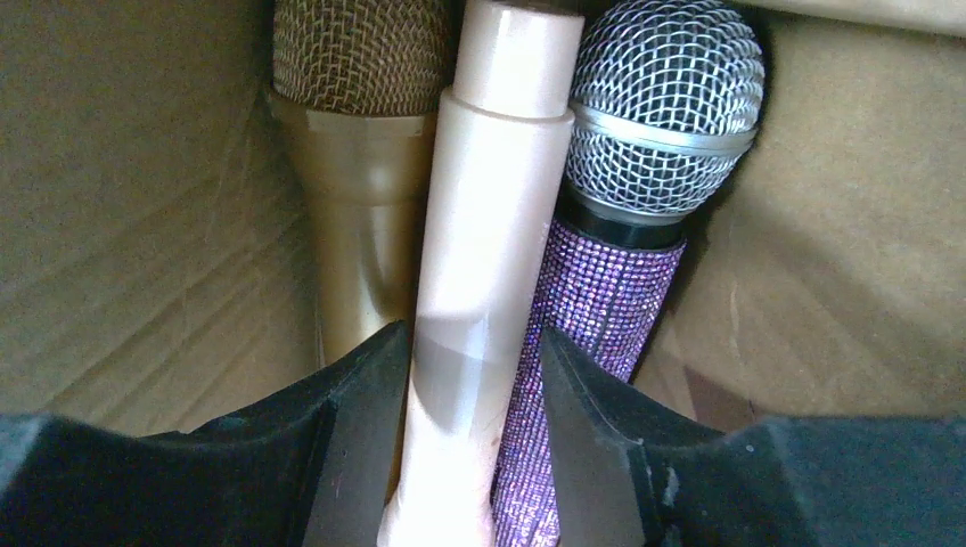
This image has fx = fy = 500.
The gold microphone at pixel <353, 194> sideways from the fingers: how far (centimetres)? 2.9 cm to the left.
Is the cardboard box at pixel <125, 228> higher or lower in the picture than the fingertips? Higher.
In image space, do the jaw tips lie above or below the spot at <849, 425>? Above.
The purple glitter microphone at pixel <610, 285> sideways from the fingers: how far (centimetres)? 3.7 cm to the right.
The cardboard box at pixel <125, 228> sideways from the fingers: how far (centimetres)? 7.0 cm to the left.
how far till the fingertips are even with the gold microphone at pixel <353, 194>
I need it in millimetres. ~13 mm.
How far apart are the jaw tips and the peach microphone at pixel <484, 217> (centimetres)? ~4.8 cm.
